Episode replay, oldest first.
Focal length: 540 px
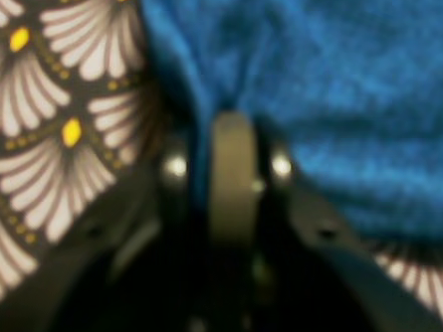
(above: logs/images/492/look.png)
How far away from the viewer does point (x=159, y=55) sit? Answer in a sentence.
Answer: From the viewpoint of this photo, point (x=159, y=55) is 0.115 meters away.
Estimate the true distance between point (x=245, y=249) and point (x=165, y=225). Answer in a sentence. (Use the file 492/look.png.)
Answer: distance from point (x=245, y=249) to point (x=165, y=225) is roughly 0.016 meters
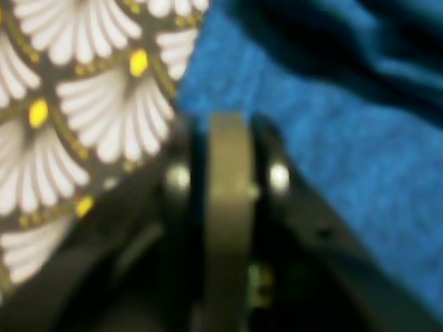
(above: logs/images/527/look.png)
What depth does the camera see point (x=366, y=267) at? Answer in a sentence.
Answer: Point (x=366, y=267) appears at a camera distance of 0.078 meters.
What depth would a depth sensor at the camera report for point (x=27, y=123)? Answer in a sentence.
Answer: In camera coordinates, point (x=27, y=123) has a depth of 0.132 meters.
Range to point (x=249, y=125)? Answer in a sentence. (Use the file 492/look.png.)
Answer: Relative to the camera, point (x=249, y=125) sits at a depth of 0.106 meters.
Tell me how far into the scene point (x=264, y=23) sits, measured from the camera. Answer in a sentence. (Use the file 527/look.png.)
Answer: Point (x=264, y=23) has a depth from the camera of 0.138 meters.
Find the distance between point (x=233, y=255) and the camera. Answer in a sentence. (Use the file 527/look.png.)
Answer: The distance between the camera and point (x=233, y=255) comes out to 0.096 meters.
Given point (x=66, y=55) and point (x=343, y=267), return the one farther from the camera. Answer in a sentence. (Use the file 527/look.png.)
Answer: As for point (x=66, y=55) and point (x=343, y=267), the farther away is point (x=66, y=55).
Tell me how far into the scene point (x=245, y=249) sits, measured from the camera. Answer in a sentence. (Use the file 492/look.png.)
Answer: The estimated depth of point (x=245, y=249) from the camera is 0.098 meters.
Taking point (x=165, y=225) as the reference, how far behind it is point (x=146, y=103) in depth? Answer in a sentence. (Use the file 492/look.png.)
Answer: Along the optical axis, point (x=146, y=103) is offset behind point (x=165, y=225) by 0.038 meters.
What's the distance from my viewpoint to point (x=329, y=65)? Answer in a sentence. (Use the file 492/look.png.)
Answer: The estimated depth of point (x=329, y=65) from the camera is 0.122 meters.
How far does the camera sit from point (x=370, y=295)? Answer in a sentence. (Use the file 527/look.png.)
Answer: From the look of it, point (x=370, y=295) is 0.072 meters from the camera.
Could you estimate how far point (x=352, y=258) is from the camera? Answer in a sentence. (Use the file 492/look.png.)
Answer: From the lens, point (x=352, y=258) is about 0.079 meters away.
